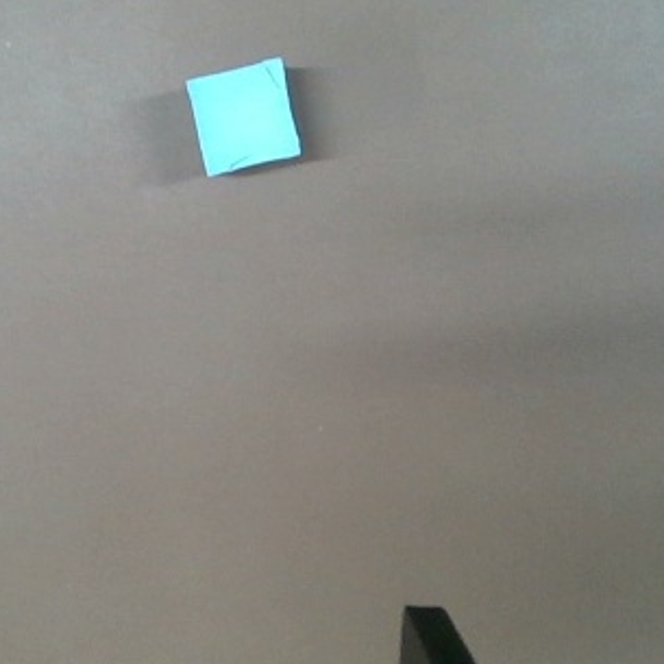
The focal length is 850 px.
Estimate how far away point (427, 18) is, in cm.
55.2
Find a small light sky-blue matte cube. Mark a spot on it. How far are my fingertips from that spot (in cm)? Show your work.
Where the fingertips would meet: at (154, 655), depth: about 16.4 cm
Small light sky-blue matte cube: at (247, 129), depth: about 52.4 cm
Forward = object depth - fingertip depth = 52.4 - 16.4 = 36.0 cm
Right of the fingertips: about 3.5 cm
Down from the fingertips: about -19.0 cm
Total distance = sqrt(forward^2 + right^2 + down^2) = sqrt(36.0^2 + 3.5^2 + (-19.0)^2) = 40.9 cm
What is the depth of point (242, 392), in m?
0.613
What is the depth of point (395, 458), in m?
0.616
